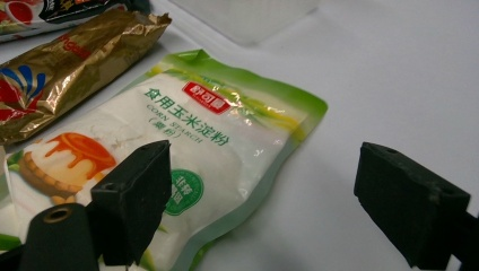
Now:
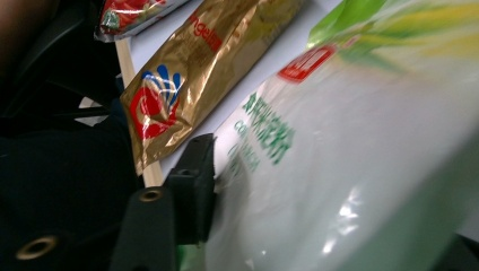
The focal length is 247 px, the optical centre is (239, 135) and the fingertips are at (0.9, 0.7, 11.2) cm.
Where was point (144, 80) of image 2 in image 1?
[1, 75]
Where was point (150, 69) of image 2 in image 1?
[10, 67]
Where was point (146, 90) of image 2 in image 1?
[2, 83]
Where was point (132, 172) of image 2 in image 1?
out of view
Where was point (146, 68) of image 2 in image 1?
[4, 66]
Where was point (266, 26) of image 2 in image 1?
[127, 50]
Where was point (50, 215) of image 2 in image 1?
out of view
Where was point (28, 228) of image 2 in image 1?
out of view
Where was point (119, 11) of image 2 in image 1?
out of view
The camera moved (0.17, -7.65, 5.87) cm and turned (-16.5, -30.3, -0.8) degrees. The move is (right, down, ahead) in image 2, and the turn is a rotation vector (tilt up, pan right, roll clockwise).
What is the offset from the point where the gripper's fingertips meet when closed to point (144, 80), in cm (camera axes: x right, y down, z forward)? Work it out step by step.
In image 1: (1, 75)
Lens distortion: small
Corrected for the turn = (1, 75) rotated by (16.5, 30.3, 0.8) degrees = (169, 18)
Disparity in y = 18 − 80 = -62 px
Pixels from centre = 18 − 135 = -117 px
Depth = (focal length × move down − pixels from centre × move ahead) / disparity = (247 × (-7.65) − (-117) × 5.87) / (-62) = (-1889.55 − (-686.79)) / (-62) = -1202.76 / (-62) = 19.4 cm
Right of the camera = (x − centre x) × depth / focal length = (144 − 239) × 19.4 / 247 = -7.5 cm
Down from the camera = (y − centre y) × depth / focal length = (80 − 135) × 19.4 / 247 = -4.3 cm
Offset = (right, down, depth) − fingertips = (-7.5, -4.3, 19.4) − (0.9, 0.7, 11.2) = (-8.4, -5.0, 8.2) cm
If I closed now, would that point be between the fingertips? no
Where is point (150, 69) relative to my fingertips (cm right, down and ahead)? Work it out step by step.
In image 1: (10, 67)
Lens distortion: small
Corrected for the turn = (10, 67) rotated by (16.5, 30.3, 0.8) degrees = (174, 10)
Disparity in y = 10 − 69 = -59 px
Pixels from centre = 10 − 135 = -125 px
Depth = (focal length × move down − pixels from centre × move ahead) / disparity = (247 × (-7.65) − (-125) × 5.87) / (-59) = (-1889.55 − (-733.75)) / (-59) = -1155.8 / (-59) = 19.6 cm
Right of the camera = (x − centre x) × depth / focal length = (150 − 239) × 19.6 / 247 = -7.1 cm
Down from the camera = (y − centre y) × depth / focal length = (69 − 135) × 19.6 / 247 = -5.2 cm
Offset = (right, down, depth) − fingertips = (-7.1, -5.2, 19.6) − (0.9, 0.7, 11.2) = (-8.0, -5.9, 8.4) cm
If I closed now, would that point be between the fingertips? no
